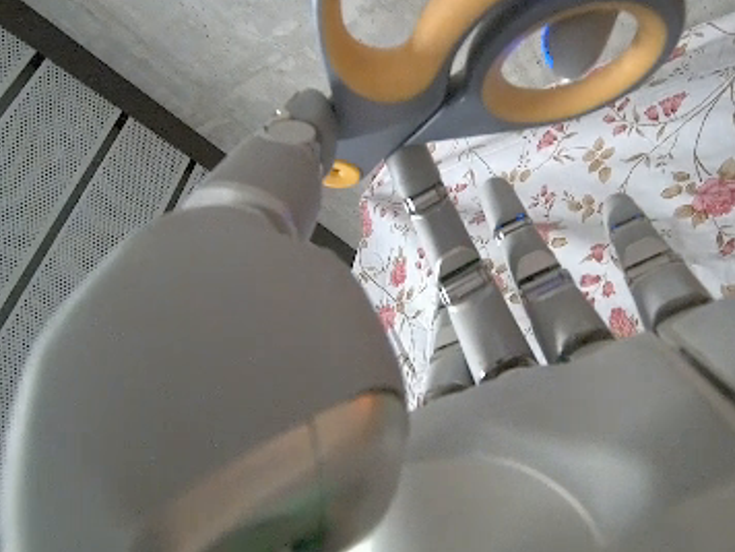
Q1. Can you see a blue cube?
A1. nope

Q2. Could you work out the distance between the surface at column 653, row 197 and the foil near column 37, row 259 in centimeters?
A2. I can't see the foil here.

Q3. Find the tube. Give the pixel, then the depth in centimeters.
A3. I don't see the tube anywhere in the frame.

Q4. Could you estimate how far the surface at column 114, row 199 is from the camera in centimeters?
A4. From where the picture was taken, the surface at column 114, row 199 is about 129.9 cm away.

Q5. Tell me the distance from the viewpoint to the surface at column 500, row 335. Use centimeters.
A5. Seen from the camera, the surface at column 500, row 335 lies at a depth of 11.6 cm.

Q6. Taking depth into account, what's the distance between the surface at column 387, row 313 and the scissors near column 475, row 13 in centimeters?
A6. Going straight from the surface at column 387, row 313 to the scissors near column 475, row 13 covers 74.6 cm.

